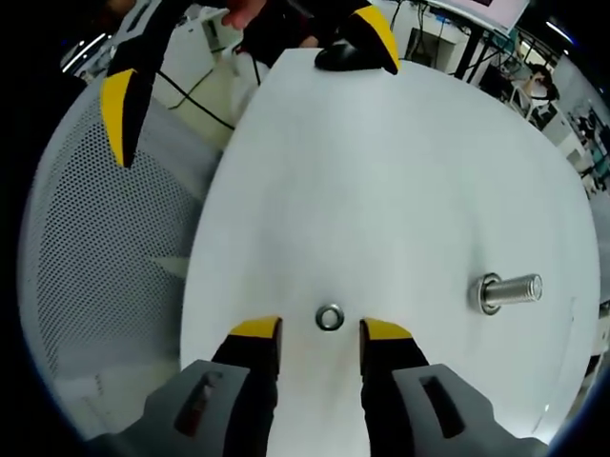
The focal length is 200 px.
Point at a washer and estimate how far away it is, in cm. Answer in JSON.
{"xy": [331, 318], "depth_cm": 12.6}
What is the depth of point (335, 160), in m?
0.17
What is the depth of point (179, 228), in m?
0.15
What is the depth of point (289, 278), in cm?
13.6
